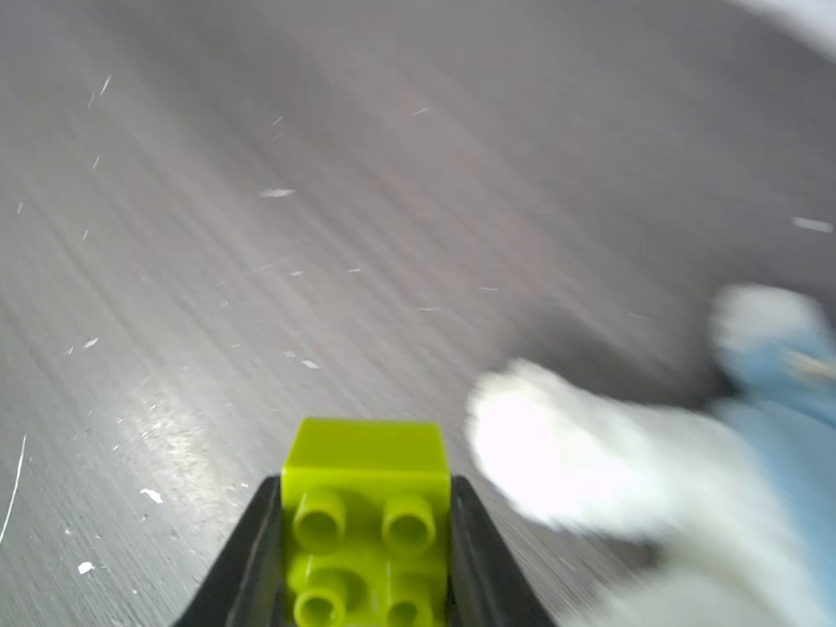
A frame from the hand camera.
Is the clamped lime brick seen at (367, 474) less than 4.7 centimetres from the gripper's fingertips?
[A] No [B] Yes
B
